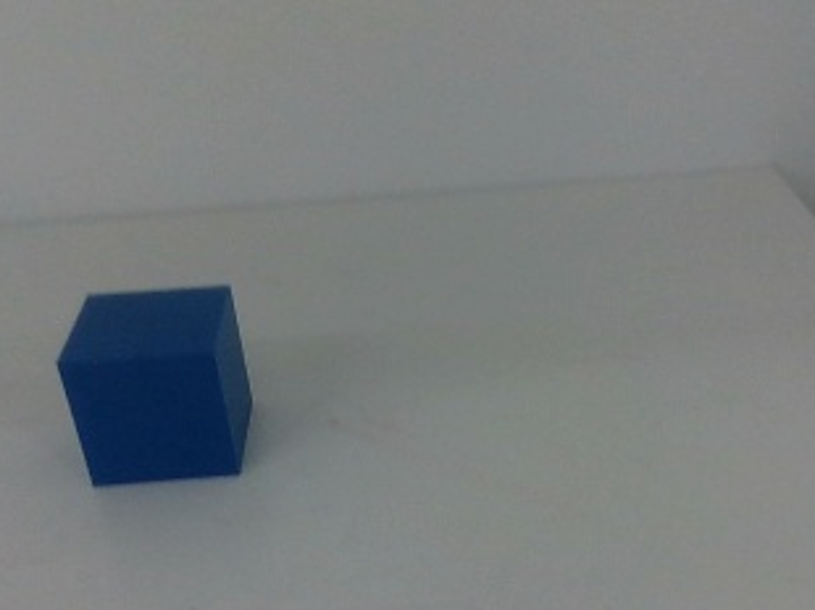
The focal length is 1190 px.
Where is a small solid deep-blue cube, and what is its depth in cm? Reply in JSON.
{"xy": [151, 366], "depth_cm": 38.8}
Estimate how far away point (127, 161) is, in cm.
61.2
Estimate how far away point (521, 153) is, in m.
0.625
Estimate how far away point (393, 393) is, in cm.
46.1
